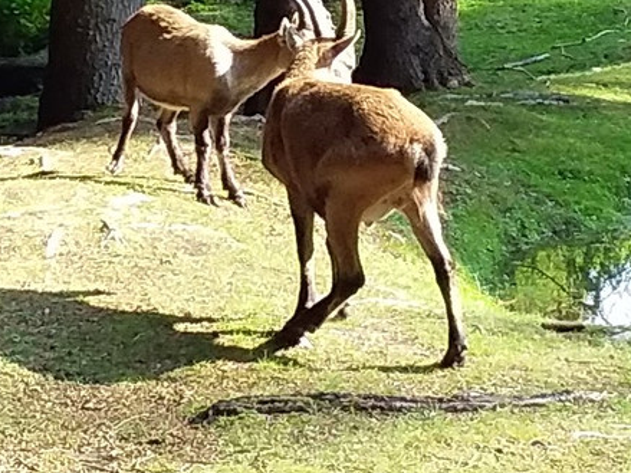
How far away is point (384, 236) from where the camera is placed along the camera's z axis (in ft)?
32.4

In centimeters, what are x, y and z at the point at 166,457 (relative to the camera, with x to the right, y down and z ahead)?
(-48, 70, 565)

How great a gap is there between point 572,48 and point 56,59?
29.3ft

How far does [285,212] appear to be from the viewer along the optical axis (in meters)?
9.51

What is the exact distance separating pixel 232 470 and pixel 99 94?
22.6 ft

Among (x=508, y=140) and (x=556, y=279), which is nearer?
(x=556, y=279)

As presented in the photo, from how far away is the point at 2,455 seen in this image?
567cm

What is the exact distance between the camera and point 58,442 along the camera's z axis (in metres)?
5.79

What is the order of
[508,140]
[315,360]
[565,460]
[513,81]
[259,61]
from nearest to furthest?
[565,460], [315,360], [259,61], [508,140], [513,81]

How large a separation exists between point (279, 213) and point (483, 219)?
2034 mm

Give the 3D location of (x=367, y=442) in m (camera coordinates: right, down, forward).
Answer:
(0.17, 0.66, 5.75)

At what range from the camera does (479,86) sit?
14.9 metres

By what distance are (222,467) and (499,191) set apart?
6.26 meters

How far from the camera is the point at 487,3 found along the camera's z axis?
22.4m

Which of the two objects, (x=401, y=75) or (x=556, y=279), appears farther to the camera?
(x=401, y=75)

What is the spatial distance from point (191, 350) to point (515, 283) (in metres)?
3.93

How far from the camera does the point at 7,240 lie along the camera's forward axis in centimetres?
823

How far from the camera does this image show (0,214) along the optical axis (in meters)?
8.67

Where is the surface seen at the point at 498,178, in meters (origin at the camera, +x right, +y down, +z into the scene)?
(1.22, -0.38, 11.73)

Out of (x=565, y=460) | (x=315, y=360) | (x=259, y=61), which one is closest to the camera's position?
(x=565, y=460)

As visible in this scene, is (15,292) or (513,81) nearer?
(15,292)

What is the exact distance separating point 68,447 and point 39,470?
22 cm

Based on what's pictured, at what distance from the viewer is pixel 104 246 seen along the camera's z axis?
820 cm
